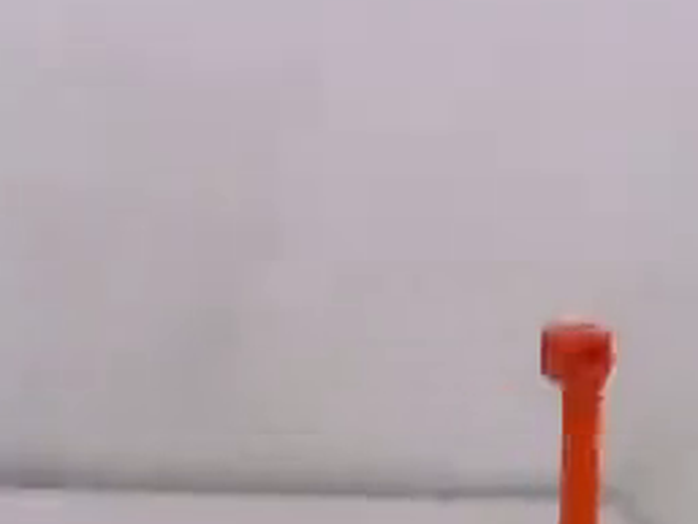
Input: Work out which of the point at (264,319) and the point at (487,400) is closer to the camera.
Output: the point at (264,319)
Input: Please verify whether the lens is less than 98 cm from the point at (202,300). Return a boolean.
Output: true
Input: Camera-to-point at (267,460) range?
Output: around 78.1 cm
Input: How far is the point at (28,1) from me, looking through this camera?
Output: around 50.0 cm
